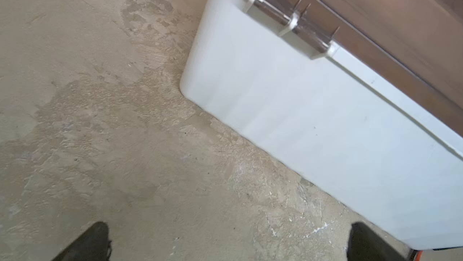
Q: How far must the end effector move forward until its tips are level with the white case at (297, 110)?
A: 10.4 centimetres
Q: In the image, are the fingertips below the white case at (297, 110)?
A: yes
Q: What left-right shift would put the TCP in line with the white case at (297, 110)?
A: right 5.6 centimetres
